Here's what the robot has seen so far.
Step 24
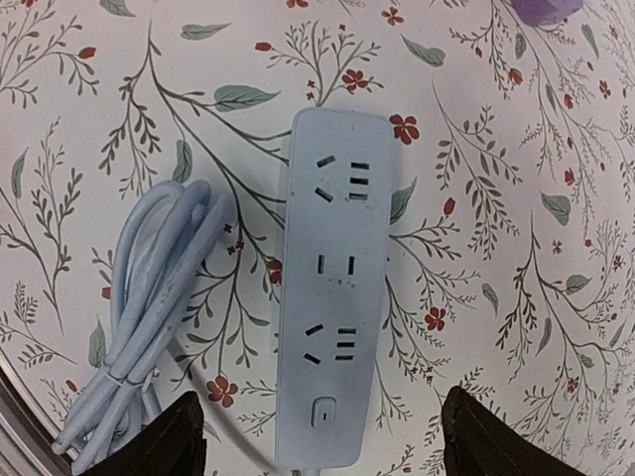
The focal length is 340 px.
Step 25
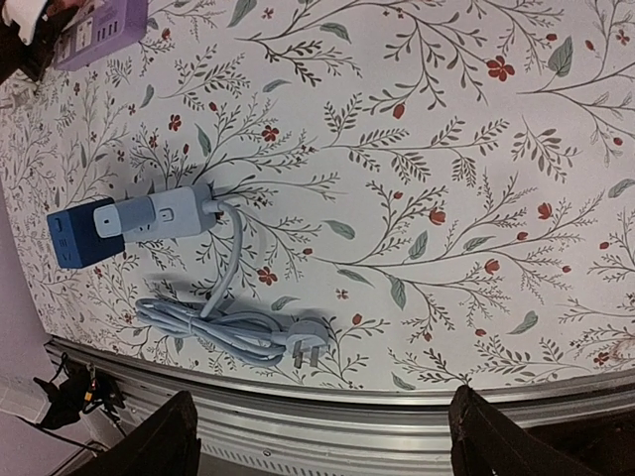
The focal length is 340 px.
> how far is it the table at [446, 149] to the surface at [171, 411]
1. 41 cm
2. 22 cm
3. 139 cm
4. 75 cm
2.
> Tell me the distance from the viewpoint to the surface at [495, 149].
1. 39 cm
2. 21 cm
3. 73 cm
2.
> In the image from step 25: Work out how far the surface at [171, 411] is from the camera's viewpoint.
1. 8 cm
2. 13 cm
1.
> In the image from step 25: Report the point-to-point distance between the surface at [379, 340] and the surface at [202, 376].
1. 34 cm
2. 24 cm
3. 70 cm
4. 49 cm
2.
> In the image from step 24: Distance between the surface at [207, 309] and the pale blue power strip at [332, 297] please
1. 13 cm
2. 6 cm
2.
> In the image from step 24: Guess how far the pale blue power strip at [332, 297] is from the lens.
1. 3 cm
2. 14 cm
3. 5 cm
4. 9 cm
2.
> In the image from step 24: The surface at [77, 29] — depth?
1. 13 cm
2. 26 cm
1.
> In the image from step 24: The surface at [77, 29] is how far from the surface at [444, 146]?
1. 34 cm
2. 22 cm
2.
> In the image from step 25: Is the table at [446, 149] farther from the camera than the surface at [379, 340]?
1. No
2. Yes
1.
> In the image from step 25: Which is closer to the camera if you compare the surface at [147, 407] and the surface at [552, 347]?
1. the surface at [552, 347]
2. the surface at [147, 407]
1.
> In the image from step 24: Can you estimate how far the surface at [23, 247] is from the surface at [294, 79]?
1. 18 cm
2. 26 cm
1.
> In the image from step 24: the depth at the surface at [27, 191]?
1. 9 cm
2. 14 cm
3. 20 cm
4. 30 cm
2.
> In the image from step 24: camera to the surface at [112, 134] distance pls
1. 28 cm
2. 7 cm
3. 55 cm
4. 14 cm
4.
